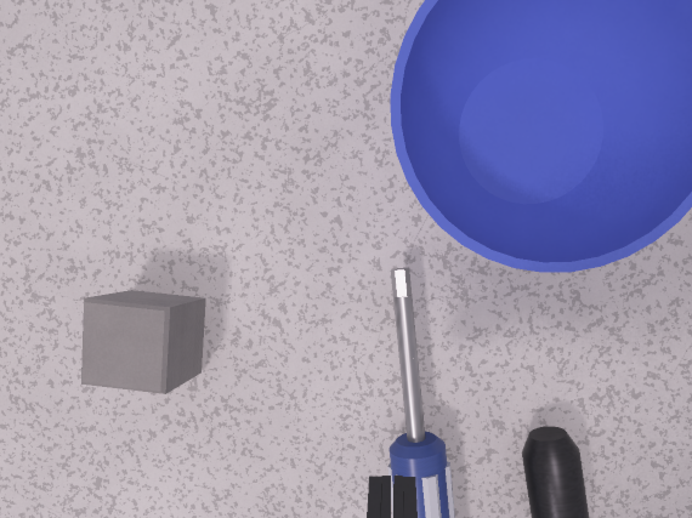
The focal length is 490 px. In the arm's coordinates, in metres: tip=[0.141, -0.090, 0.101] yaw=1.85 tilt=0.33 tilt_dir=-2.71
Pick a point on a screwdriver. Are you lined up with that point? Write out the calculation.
Screwdriver: pixel (423, 453)
Spot straight below the gripper: (401, 410)
Offset right in the picture ≈ 0.008 m
Offset up in the picture ≈ -0.008 m
Picture right, in the arm's axes = (cos(yaw), sin(yaw)) = (cos(1.85), sin(1.85)) = (-0.276, 0.961)
Picture up, in the arm's axes = (-sin(yaw), cos(yaw)) = (-0.961, -0.276)
Move = offset right · picture right + offset up · picture up = 0.008 · (-0.276, 0.961) + (-0.008) · (-0.961, -0.276) = (0.005, 0.010) m
New position = tip + move = (0.141, -0.090) + (0.005, 0.010) = (0.146, -0.080) m
Length of the move = √(0.005² + 0.010²) = 0.011 m
Lined up (within 0.02 m)? 0.011 < 0.02, so yes
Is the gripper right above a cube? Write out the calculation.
Cube: pixel (142, 340)
Spot straight below the gripper: (401, 410)
Offset right in the picture ≈ -0.086 m
Offset up in the picture ≈ 0.033 m
Picture right, in the arm's axes = (cos(yaw), sin(yaw)) = (cos(1.85), sin(1.85)) = (-0.276, 0.961)
Picture up, in the arm's axes = (-sin(yaw), cos(yaw)) = (-0.961, -0.276)
Move = offset right · picture right + offset up · picture up = -0.086 · (-0.276, 0.961) + 0.033 · (-0.961, -0.276) = (-0.008, -0.092) m
New position = tip + move = (0.141, -0.090) + (-0.008, -0.092) = (0.133, -0.182) m
Length of the move = √((-0.008)² + (-0.092)²) = 0.092 m
Lined up (within 0.02 m)? 0.092 ≥ 0.02, so no
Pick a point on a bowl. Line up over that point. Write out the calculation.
Bowl: pixel (561, 123)
Spot straight below the gripper: (401, 410)
Offset right in the picture ≈ 0.056 m
Offset up in the picture ≈ 0.109 m
Picture right, in the arm's axes = (cos(yaw), sin(yaw)) = (cos(1.85), sin(1.85)) = (-0.276, 0.961)
Picture up, in the arm's axes = (-sin(yaw), cos(yaw)) = (-0.961, -0.276)
Move = offset right · picture right + offset up · picture up = 0.056 · (-0.276, 0.961) + 0.109 · (-0.961, -0.276) = (-0.120, 0.024) m
New position = tip + move = (0.141, -0.090) + (-0.120, 0.024) = (0.021, -0.066) m
Length of the move = √((-0.120)² + 0.024²) = 0.122 m
Lined up already (within 0.02 m)? 0.122 ≥ 0.02, so no
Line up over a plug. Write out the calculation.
Plug: pixel (557, 496)
Spot straight below the gripper: (401, 410)
Offset right in the picture ≈ 0.056 m
Offset up in the picture ≈ -0.022 m
Picture right, in the arm's axes = (cos(yaw), sin(yaw)) = (cos(1.85), sin(1.85)) = (-0.276, 0.961)
Picture up, in the arm's axes = (-sin(yaw), cos(yaw)) = (-0.961, -0.276)
Move = offset right · picture right + offset up · picture up = 0.056 · (-0.276, 0.961) + (-0.022) · (-0.961, -0.276) = (0.006, 0.060) m
New position = tip + move = (0.141, -0.090) + (0.006, 0.060) = (0.147, -0.030) m
Length of the move = √(0.006² + 0.060²) = 0.060 m
Lined up already (within 0.02 m)? 0.060 ≥ 0.02, so no
